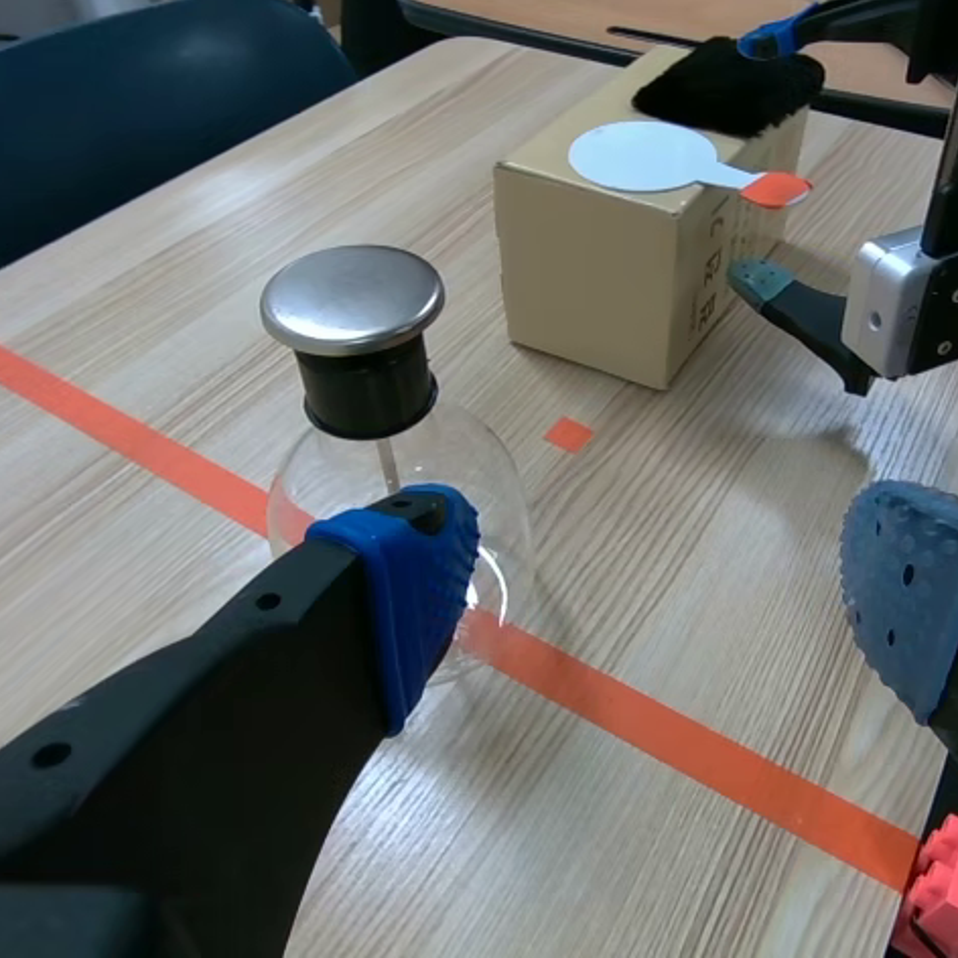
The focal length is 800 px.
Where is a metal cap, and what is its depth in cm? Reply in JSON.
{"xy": [362, 299], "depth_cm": 21.4}
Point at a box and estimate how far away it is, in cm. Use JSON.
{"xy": [616, 287], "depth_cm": 38.0}
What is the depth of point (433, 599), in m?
0.12
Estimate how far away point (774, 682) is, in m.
0.30
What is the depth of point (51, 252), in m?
0.50
